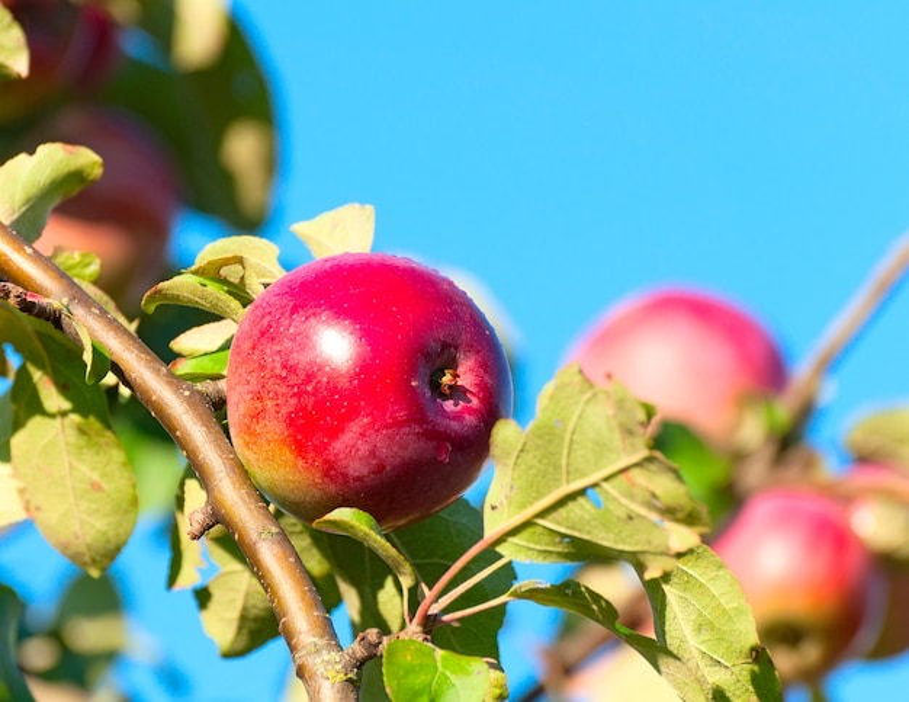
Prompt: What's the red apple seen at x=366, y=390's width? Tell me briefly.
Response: It's about 0.071 m across.

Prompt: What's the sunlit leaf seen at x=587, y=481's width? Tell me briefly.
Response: It's about 0.044 m across.

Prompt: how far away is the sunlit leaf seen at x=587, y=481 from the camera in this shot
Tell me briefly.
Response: The camera is 0.528 m from the sunlit leaf seen at x=587, y=481.

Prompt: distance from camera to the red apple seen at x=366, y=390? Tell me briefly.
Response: Its depth is about 0.546 m.

